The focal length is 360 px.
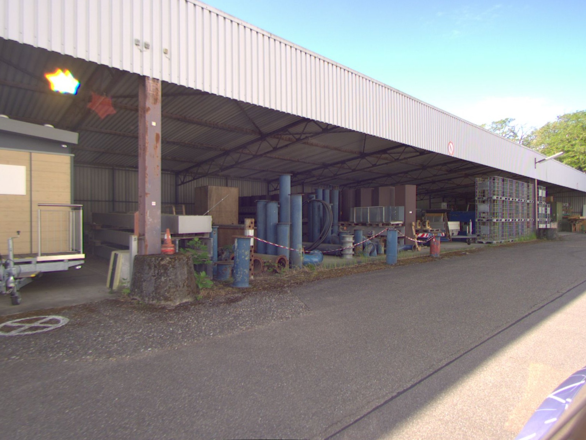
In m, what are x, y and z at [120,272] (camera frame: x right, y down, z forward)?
(-3.25, 0.95, 6.64)

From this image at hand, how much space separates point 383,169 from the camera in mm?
27896

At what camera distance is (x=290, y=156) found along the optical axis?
69.1 feet

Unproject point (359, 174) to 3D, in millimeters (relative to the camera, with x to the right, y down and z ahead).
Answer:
(5267, -3458, 29267)

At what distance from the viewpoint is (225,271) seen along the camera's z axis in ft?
25.7

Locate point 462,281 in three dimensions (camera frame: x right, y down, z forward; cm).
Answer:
(366, 129, 820)

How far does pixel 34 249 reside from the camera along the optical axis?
6926mm

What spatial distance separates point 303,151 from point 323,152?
1.25m

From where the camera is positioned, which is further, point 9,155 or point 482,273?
point 482,273

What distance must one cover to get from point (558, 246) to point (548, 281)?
12.1 meters

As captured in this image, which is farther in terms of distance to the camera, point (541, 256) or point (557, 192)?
point (557, 192)

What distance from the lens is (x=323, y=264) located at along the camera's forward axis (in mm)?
10131

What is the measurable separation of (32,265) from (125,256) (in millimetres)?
1508

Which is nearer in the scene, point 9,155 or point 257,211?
point 9,155

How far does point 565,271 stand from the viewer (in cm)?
1026

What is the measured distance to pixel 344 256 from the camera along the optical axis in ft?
40.7

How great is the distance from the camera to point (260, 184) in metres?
26.9

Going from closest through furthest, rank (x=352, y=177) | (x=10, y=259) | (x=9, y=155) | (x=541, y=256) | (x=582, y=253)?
(x=10, y=259) < (x=9, y=155) < (x=541, y=256) < (x=582, y=253) < (x=352, y=177)

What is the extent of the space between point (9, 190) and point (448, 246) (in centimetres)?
1597

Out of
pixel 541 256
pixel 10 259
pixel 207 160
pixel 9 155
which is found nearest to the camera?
pixel 10 259

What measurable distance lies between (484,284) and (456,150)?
9.60 meters

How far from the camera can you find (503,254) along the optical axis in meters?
14.3

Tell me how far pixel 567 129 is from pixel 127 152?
58.6m
